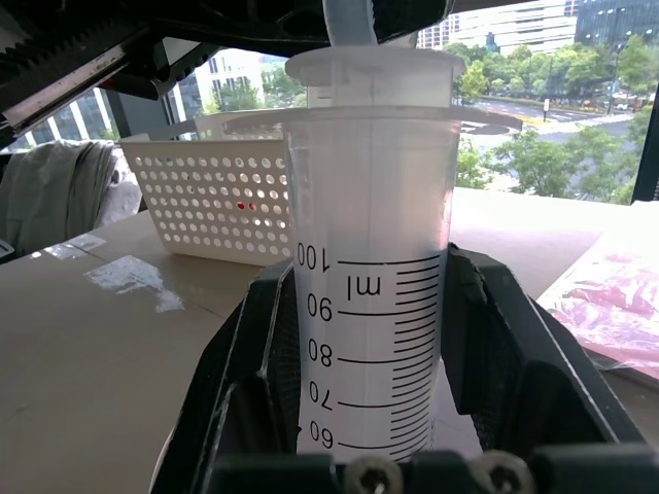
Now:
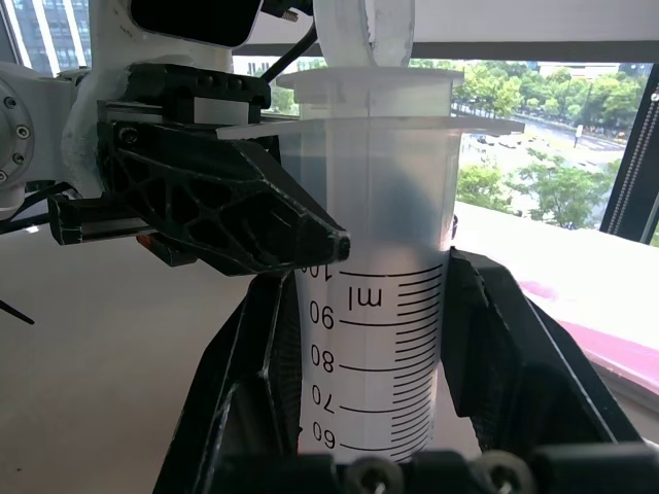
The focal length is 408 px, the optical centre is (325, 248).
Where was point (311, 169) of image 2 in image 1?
moved
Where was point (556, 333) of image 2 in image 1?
on the gripper
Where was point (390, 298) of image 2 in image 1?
moved
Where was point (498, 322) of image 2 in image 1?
on the gripper
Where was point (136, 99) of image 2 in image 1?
out of view
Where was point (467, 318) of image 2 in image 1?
on the gripper
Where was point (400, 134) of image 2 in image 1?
moved
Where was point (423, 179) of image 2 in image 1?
moved
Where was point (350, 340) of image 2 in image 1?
moved
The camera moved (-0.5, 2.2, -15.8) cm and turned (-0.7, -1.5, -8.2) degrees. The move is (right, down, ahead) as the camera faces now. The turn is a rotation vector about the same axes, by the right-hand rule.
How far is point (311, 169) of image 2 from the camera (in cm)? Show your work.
Same point in image 1: it moved, so can't triangulate
Depth: about 7.7 cm
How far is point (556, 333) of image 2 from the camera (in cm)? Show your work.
Same point in image 1: it moves with the camera, so can't triangulate
Depth: about 6.5 cm
